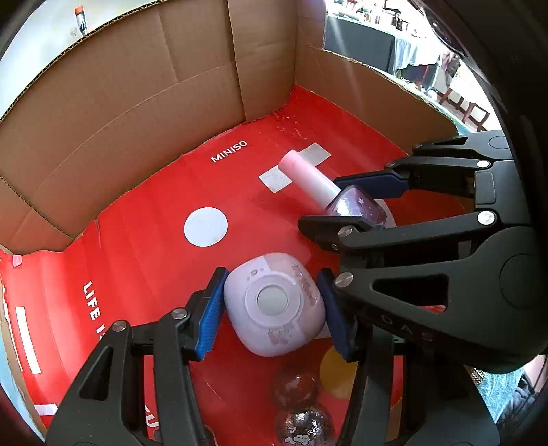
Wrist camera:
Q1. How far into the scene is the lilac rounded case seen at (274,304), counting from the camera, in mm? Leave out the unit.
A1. 90

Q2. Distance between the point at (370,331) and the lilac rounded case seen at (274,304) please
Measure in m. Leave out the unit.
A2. 0.044

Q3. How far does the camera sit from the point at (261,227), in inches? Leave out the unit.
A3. 5.6

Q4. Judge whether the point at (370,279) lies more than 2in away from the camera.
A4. yes

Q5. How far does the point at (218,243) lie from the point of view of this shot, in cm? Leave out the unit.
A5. 13.6

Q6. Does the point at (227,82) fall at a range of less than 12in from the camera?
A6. yes

